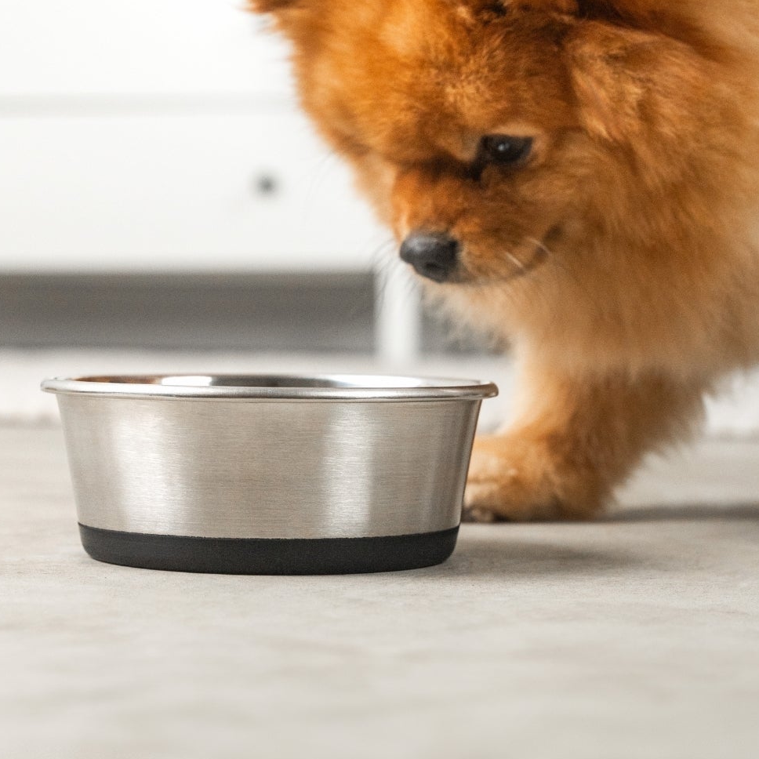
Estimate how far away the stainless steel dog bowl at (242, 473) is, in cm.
101.9
